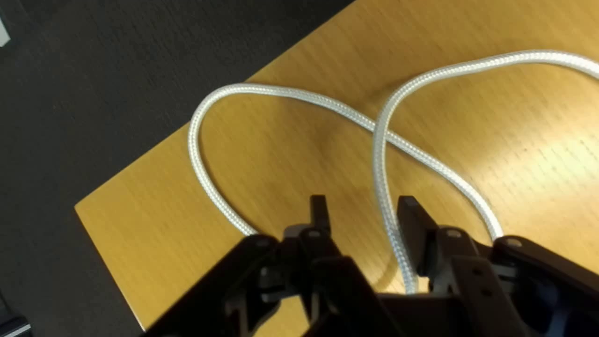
(1) For the log: distance between the spot at <5, 20> and the spot at <127, 194>?
[A] 1.84 m
[B] 1.03 m
[C] 5.83 m
[D] 3.27 m
Solution: [A] 1.84 m
(2) i need the depth for the spot at <127, 194>
[A] 0.07 m
[B] 0.10 m
[C] 0.16 m
[D] 0.24 m
Solution: [D] 0.24 m
(3) Check whether the spot at <79, 245> lies at a greater depth than the spot at <316, 260>.
[A] No
[B] Yes
Solution: [B] Yes
(4) Farther one, the spot at <73, 100> or the spot at <435, 53>?
[A] the spot at <73, 100>
[B] the spot at <435, 53>
Solution: [A] the spot at <73, 100>
(5) If you measured straight from the spot at <16, 32> to the spot at <73, 100> with a ruler, what would you get?
[A] 0.40 m
[B] 0.76 m
Solution: [A] 0.40 m
(6) What's the depth of the spot at <5, 20> in this frame?
[A] 2.09 m
[B] 1.49 m
Solution: [B] 1.49 m
(7) the depth at the spot at <16, 32>?
[A] 1.02 m
[B] 1.49 m
Solution: [B] 1.49 m
